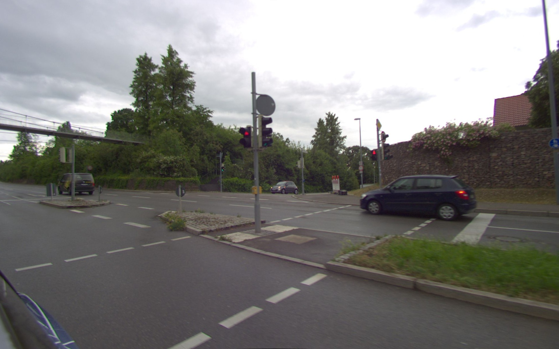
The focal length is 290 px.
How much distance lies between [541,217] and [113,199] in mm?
23968

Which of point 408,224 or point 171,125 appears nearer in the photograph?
point 408,224

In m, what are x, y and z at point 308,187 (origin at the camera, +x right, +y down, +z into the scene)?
(5.11, 2.03, 44.61)

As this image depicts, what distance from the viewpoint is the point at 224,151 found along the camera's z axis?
4181 centimetres

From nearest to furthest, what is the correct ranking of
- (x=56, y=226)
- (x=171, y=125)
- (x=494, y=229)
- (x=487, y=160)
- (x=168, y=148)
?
(x=494, y=229) → (x=56, y=226) → (x=487, y=160) → (x=168, y=148) → (x=171, y=125)

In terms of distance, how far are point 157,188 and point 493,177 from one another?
28.9 metres

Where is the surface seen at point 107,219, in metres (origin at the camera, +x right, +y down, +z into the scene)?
(-6.16, 1.65, 10.66)

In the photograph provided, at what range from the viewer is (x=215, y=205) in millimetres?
15612

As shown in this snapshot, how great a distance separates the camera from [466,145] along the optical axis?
53.5ft

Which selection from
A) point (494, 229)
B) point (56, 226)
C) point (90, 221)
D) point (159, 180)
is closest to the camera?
point (494, 229)

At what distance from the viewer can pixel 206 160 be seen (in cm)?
3761

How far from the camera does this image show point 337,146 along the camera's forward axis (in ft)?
183

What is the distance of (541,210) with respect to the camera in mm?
9971

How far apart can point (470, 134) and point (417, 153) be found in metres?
2.98

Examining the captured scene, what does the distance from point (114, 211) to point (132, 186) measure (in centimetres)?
2154

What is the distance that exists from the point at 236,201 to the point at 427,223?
440 inches

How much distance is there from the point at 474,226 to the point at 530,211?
3.63m

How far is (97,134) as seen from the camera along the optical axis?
40022 millimetres

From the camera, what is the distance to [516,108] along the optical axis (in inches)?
1066

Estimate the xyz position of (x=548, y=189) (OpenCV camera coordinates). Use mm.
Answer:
(13225, 734, 14028)

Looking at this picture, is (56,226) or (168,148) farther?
(168,148)

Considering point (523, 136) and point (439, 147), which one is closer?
point (523, 136)

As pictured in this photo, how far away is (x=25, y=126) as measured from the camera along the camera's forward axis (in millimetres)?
32094
